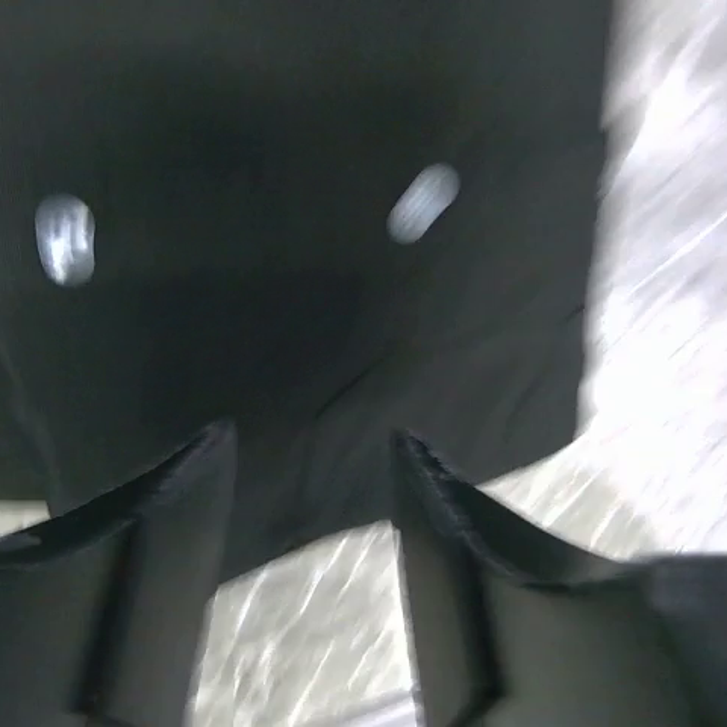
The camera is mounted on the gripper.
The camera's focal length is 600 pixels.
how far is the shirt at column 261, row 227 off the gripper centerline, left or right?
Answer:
It's 1.6 cm left.
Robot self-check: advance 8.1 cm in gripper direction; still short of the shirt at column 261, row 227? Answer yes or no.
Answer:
No.
